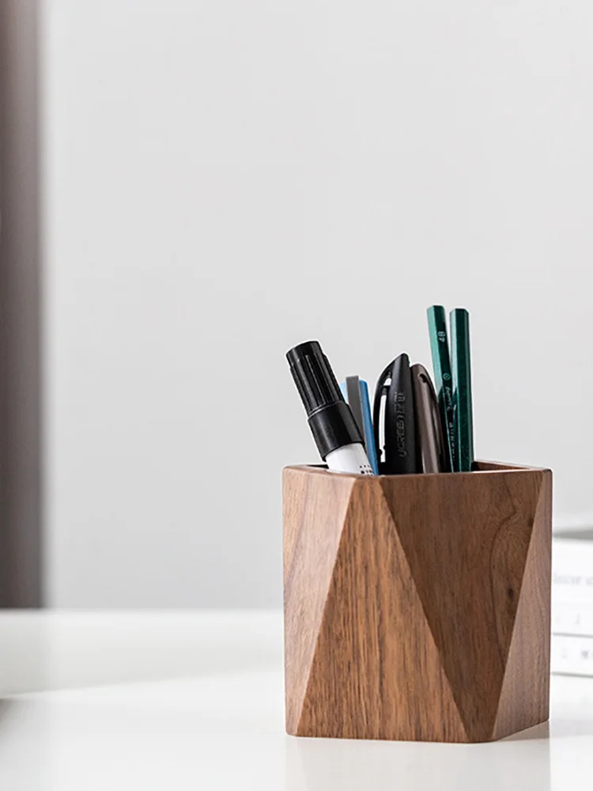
Give me the width of the dark gray pen near column 427, row 422, please. Report lengths in centimetres. Write numbers in words.
Answer:
One centimetre.
Before the grasp: does the black marker fit within a 3 centimetres grip aperture?
Answer:
Yes.
Tell me the distance from the viewpoint to the black marker. Report lengths in centimetres. Write numbers in words.
Answer:
Sixty-two centimetres.
